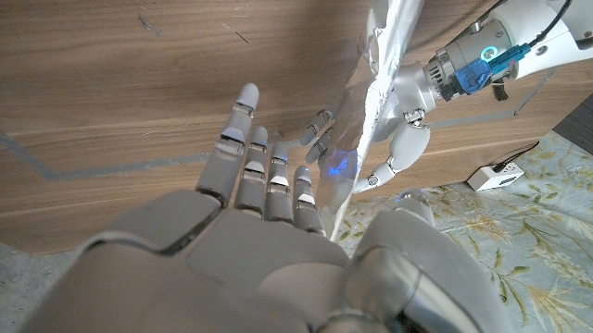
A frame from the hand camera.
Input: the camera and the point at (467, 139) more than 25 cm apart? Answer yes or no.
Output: Yes.
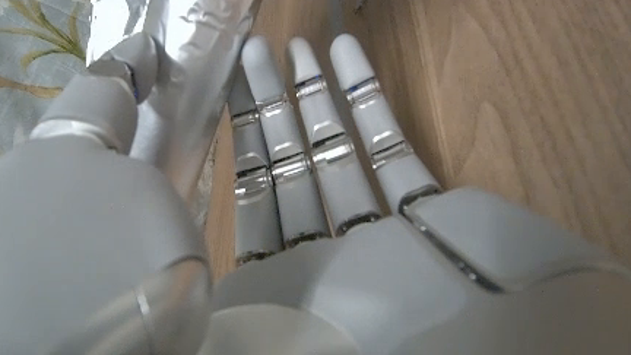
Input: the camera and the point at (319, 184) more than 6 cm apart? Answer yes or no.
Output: Yes.
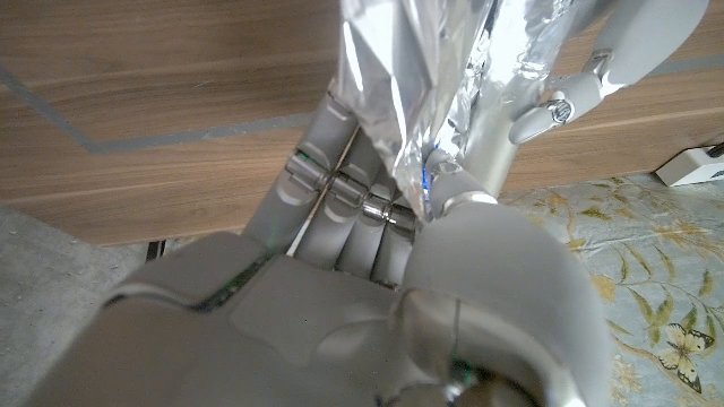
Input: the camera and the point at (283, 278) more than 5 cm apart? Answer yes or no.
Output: Yes.
